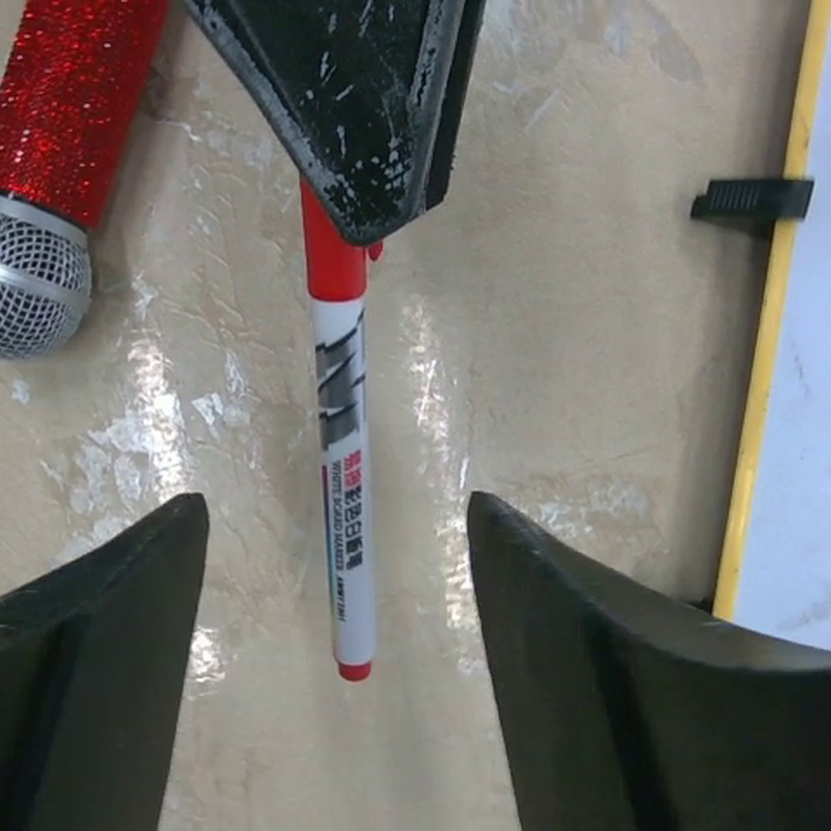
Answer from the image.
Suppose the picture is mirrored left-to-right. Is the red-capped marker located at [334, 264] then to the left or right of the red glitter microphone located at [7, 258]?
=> left
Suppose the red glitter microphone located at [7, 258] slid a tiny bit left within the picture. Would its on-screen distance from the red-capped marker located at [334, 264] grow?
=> yes
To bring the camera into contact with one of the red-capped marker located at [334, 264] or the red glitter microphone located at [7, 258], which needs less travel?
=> the red-capped marker
